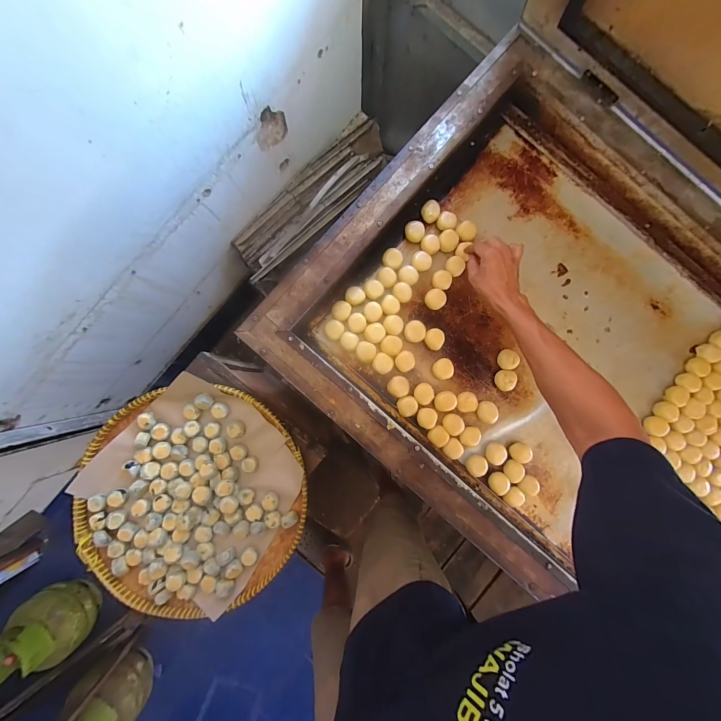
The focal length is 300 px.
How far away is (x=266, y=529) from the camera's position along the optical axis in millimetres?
703

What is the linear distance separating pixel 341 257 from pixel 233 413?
470 mm

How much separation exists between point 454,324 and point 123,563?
2.876 ft

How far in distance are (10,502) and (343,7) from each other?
1.68 meters

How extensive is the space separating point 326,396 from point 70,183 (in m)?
0.56

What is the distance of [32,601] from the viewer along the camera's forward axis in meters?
1.07

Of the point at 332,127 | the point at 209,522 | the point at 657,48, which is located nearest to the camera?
the point at 657,48

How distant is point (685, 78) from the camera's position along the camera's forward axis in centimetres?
43.6

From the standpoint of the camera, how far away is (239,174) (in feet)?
2.55

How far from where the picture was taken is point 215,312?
1172 mm

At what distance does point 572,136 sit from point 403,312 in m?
0.46

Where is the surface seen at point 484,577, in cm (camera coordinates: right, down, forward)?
(49.0, 86.0, 120.8)

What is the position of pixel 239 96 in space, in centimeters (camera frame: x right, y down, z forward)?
(-25.1, -54.8, 63.3)

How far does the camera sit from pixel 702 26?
0.38 metres

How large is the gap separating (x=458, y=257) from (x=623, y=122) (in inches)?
14.67

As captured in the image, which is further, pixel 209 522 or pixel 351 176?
pixel 351 176

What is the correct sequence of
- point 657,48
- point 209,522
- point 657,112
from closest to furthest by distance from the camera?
point 657,48, point 657,112, point 209,522

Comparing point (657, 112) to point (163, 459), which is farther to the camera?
point (163, 459)

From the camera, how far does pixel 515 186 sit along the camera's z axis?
2.027ft

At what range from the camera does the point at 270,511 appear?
70.3 cm

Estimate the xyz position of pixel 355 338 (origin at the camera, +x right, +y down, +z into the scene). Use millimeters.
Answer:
(-9, -42, 574)

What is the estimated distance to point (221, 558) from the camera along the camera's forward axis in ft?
2.23

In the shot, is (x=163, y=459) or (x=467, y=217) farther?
(x=163, y=459)
